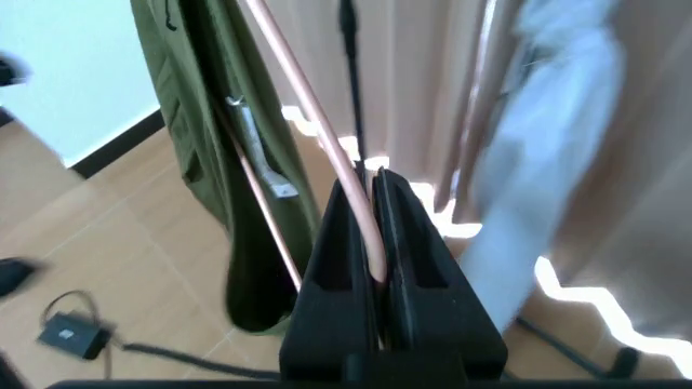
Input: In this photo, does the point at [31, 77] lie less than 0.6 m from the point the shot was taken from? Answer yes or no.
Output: no
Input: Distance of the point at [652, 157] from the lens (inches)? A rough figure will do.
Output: around 24 in
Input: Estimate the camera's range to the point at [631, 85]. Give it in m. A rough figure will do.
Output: around 0.53 m
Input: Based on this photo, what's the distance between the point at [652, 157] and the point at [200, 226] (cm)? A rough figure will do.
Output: around 130 cm
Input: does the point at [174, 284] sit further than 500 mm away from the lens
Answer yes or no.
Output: yes
